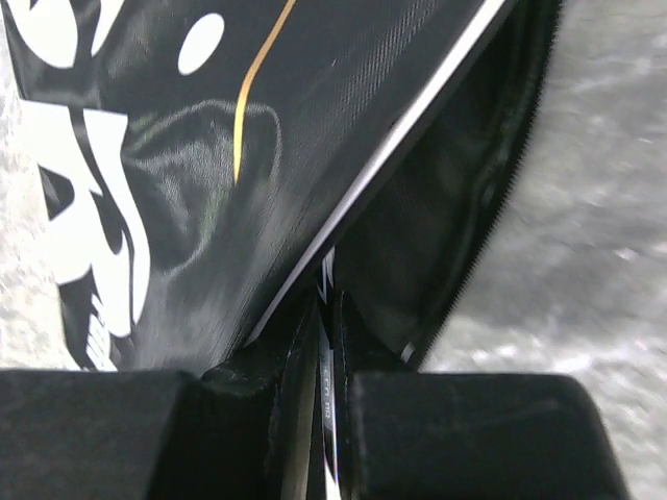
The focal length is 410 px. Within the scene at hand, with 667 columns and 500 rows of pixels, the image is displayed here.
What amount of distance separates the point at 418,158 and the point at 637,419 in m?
0.13

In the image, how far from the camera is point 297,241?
0.11 meters

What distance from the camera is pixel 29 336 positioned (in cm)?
26.6

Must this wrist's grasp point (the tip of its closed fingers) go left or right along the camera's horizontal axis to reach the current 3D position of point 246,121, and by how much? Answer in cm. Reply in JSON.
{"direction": "left", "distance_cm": 2.2}

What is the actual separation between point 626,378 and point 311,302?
12.3 centimetres

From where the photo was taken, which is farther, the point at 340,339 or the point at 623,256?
the point at 623,256

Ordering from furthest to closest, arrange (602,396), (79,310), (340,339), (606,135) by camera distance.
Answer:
(79,310)
(602,396)
(606,135)
(340,339)

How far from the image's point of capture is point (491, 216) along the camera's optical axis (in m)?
0.15

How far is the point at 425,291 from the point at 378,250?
1.01 inches

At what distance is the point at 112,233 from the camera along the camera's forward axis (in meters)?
0.19

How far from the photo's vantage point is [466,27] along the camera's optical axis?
0.287 feet

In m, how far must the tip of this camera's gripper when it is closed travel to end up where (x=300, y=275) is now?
0.04

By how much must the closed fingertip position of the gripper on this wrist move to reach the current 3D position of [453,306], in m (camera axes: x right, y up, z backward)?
(0.050, -0.005, -0.014)

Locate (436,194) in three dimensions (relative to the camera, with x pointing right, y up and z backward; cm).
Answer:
(3.5, 2.0, -15.0)

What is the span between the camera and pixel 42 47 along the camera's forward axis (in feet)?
0.53

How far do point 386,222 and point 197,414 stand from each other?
0.13 m

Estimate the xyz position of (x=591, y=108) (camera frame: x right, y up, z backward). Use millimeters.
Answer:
(78, 43, -126)

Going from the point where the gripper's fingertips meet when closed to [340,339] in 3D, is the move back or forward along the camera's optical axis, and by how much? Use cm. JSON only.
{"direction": "back", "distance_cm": 5.2}

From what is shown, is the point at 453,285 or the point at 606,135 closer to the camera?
the point at 606,135

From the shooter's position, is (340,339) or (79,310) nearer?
(340,339)

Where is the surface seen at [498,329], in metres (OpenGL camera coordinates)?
(0.062, -0.032, -0.160)

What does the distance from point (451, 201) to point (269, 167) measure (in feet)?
0.23

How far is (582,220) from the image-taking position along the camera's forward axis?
5.41 inches

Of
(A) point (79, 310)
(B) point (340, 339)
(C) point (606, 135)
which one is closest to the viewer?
(B) point (340, 339)

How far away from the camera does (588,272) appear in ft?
0.47

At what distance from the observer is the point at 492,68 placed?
5.12 inches

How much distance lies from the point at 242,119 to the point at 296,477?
9.4 centimetres
